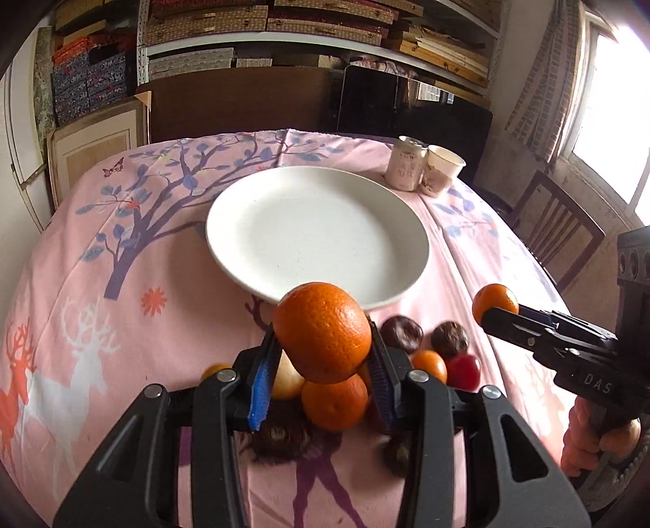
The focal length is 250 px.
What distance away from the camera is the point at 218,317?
209mm

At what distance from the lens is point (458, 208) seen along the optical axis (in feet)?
1.313

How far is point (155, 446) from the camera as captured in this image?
0.137 ft

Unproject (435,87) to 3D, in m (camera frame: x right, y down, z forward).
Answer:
(0.570, -0.900, 0.908)

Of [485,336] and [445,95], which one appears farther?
[445,95]

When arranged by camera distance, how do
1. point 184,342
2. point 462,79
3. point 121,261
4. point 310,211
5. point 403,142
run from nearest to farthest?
point 184,342 → point 121,261 → point 310,211 → point 403,142 → point 462,79

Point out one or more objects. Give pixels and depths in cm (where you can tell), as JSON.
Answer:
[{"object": "wooden chair", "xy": [557, 240]}, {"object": "paper cup", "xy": [440, 171], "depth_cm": 37.5}, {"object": "can", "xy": [406, 168], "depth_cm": 38.5}, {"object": "empty white plate", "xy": [317, 231], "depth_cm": 30.0}]

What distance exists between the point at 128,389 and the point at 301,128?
1141 mm

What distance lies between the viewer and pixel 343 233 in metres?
0.305

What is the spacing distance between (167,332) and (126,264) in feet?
0.374

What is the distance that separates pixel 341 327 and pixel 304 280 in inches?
6.26

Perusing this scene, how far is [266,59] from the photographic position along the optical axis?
804 millimetres

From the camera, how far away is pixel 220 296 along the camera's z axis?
0.735 feet

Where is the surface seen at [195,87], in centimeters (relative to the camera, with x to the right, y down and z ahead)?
(-53.4, -76.5, 75.5)

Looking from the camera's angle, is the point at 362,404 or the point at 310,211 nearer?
the point at 362,404

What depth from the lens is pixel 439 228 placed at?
0.352 m

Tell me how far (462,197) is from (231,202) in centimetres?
42.3

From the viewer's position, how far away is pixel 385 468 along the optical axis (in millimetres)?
140
